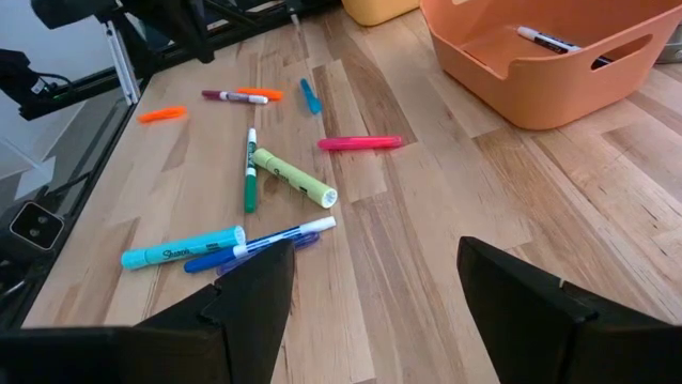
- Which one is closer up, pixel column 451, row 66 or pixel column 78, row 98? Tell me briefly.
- Pixel column 451, row 66 sits closer.
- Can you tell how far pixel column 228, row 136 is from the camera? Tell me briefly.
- About 44.8 cm from the camera.
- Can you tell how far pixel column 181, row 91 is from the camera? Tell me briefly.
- The camera is 59.7 cm from pixel column 181, row 91.
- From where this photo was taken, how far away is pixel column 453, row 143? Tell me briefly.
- Approximately 32.1 cm.
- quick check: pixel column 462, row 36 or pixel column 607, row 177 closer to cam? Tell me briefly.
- Pixel column 607, row 177, it seems.
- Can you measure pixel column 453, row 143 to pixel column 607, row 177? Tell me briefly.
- Just about 12.1 cm.
